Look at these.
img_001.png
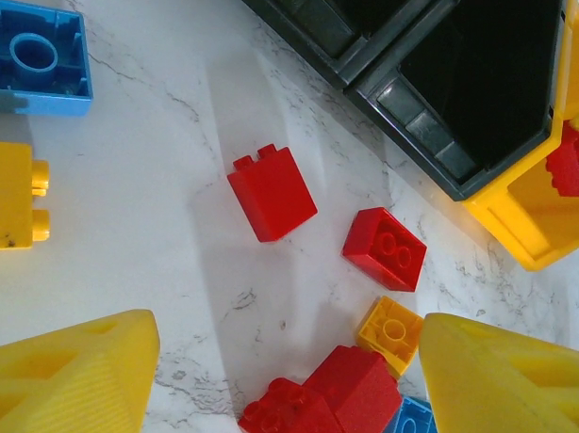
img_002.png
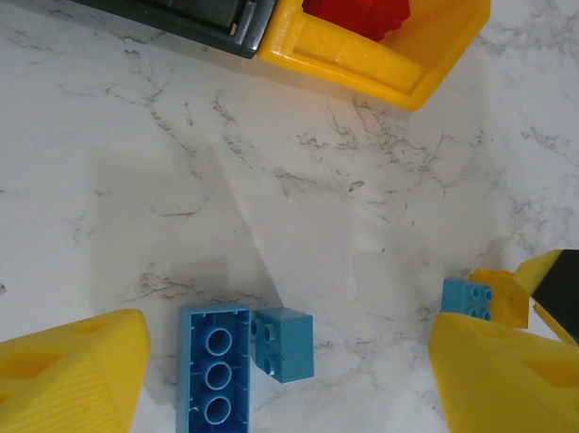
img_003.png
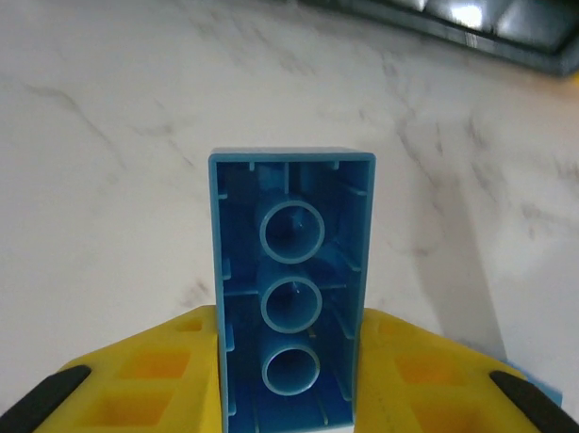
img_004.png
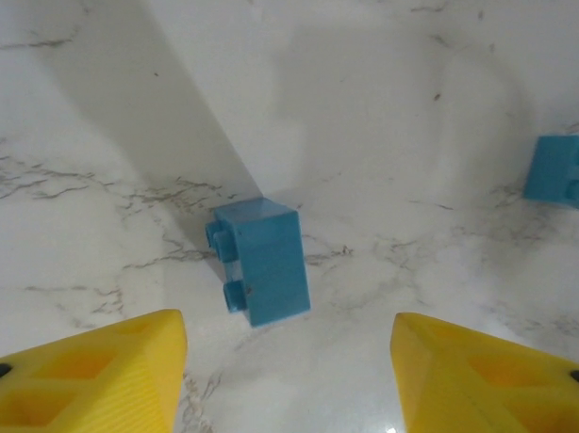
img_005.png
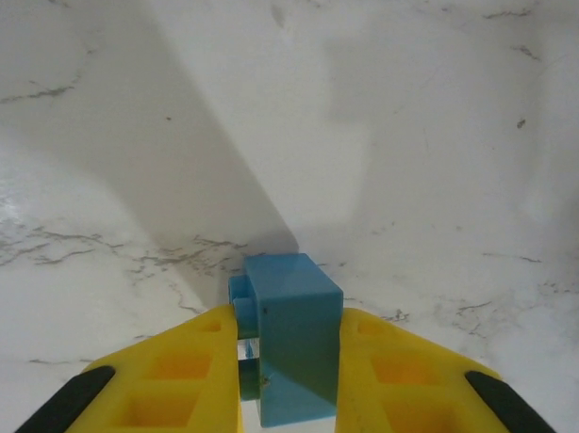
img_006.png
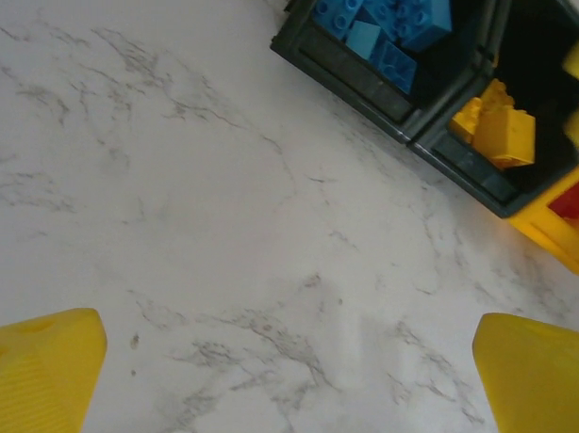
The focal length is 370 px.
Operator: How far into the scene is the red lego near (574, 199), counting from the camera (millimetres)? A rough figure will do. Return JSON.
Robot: {"estimate_mm": 353}
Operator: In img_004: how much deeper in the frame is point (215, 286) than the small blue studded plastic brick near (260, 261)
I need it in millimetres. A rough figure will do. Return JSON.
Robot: {"estimate_mm": 29}
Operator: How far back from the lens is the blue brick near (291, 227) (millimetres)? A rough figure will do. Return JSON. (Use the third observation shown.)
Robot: {"estimate_mm": 96}
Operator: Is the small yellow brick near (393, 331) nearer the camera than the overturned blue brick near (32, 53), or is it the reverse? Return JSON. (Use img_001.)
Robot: {"estimate": "overturned blue brick"}
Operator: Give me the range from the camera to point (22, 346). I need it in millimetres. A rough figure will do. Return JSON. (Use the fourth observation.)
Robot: {"estimate_mm": 113}
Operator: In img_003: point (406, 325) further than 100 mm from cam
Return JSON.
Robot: {"estimate": false}
